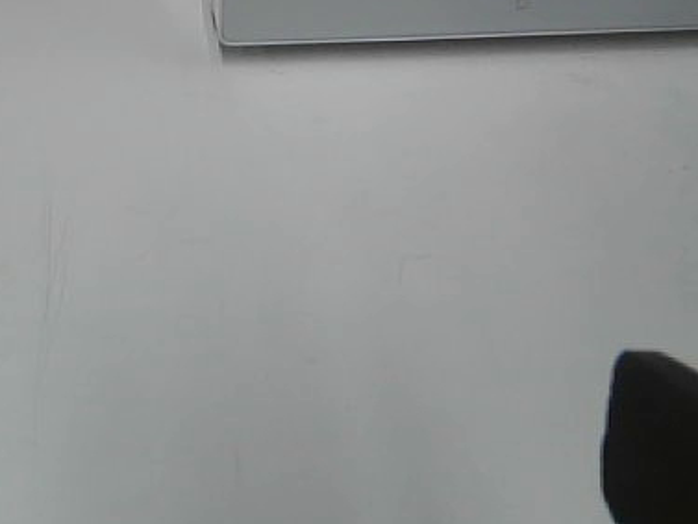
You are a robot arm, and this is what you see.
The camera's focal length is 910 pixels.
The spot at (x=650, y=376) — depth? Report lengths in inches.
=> 4.6 in.
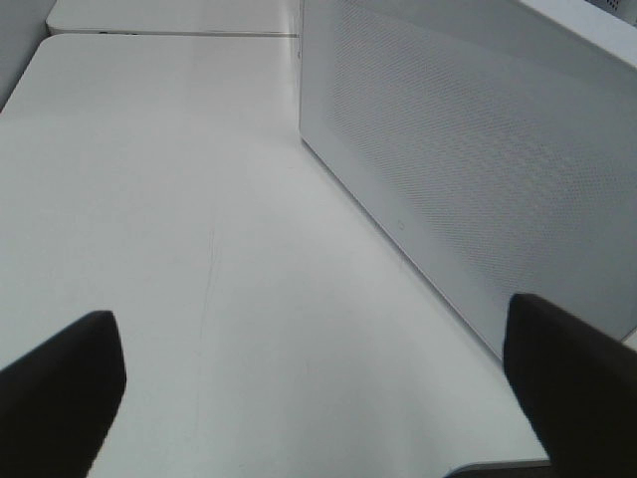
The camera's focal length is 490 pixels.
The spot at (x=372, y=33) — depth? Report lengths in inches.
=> 14.7 in.
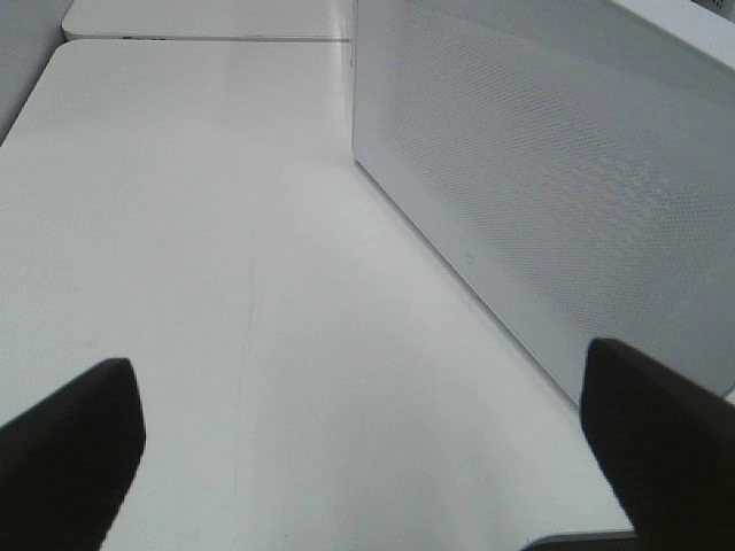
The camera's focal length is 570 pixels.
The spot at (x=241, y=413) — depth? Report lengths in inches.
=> 15.3 in.
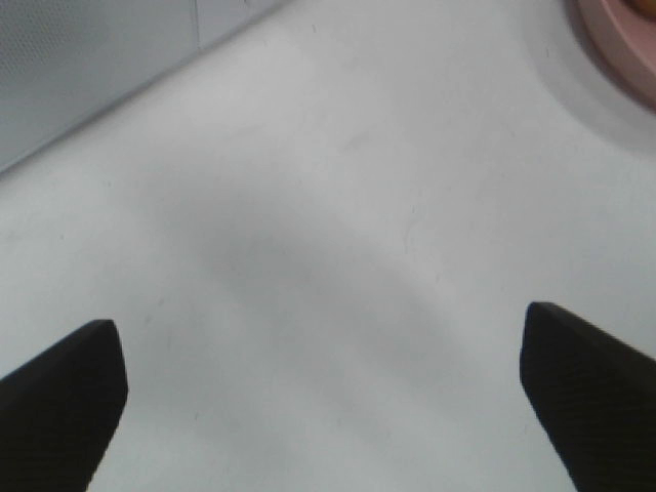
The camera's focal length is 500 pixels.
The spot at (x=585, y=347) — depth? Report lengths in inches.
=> 3.8 in.
